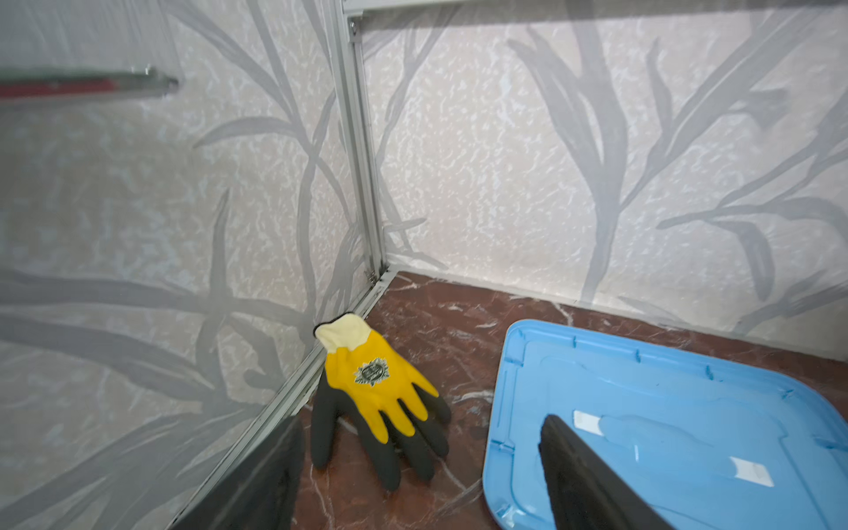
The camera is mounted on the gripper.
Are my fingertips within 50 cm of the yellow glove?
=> Yes.
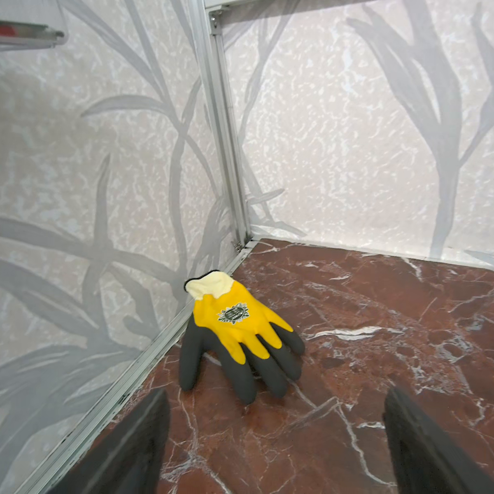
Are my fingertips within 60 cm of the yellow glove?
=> Yes.
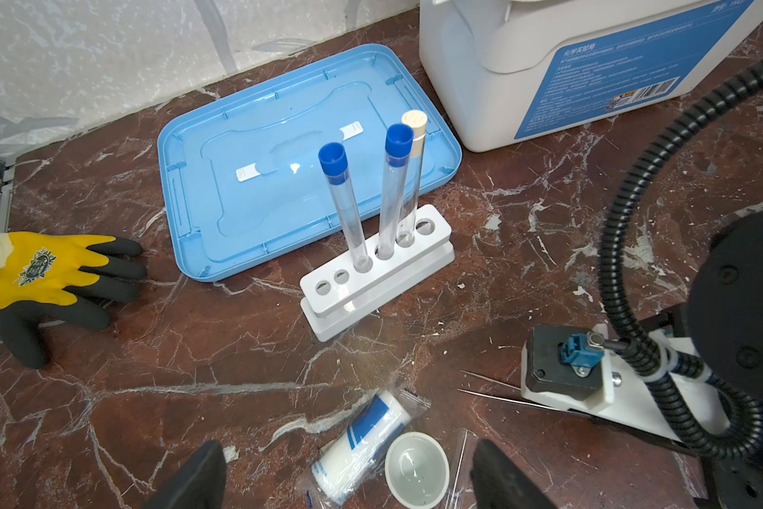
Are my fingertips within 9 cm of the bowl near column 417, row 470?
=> No.
